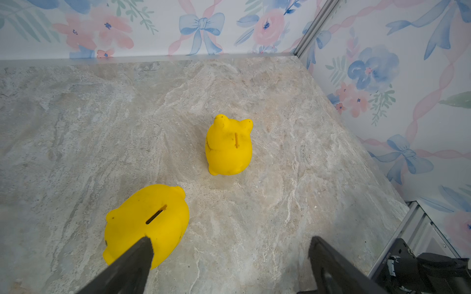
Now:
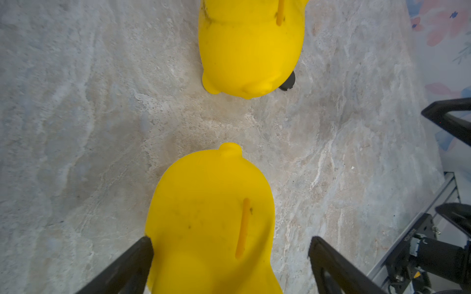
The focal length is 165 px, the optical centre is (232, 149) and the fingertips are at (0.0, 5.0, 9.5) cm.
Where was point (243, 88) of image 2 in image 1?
[228, 171]
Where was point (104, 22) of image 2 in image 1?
[163, 152]
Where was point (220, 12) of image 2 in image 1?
[213, 146]
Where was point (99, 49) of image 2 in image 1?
[161, 165]
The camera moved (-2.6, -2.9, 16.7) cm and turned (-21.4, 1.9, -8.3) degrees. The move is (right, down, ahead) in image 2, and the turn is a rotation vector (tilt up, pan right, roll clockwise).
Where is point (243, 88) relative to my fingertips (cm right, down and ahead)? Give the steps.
Match in image 1: (228, 171)
Lens distortion: small, but non-square pixels can throw off triangulation
Depth ≈ 15.0 cm
Right of the camera ≈ 1.0 cm
Down from the camera ≈ -5.3 cm
From the fingertips = (right, down, depth) - fingertips = (1.0, -5.3, 15.0) - (0.0, 5.0, 9.5) = (1.0, -10.3, 5.5) cm
Between the fingers? no
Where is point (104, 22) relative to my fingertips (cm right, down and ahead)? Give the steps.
Match in image 1: (163, 152)
Lens distortion: small, but non-square pixels can throw off triangulation
Depth ≈ 16.0 cm
Right of the camera ≈ -12.4 cm
Down from the camera ≈ -11.6 cm
From the fingertips = (right, down, depth) - fingertips = (-12.4, -11.6, 16.0) - (0.0, 5.0, 9.5) = (-12.4, -16.6, 6.5) cm
Between the fingers? no
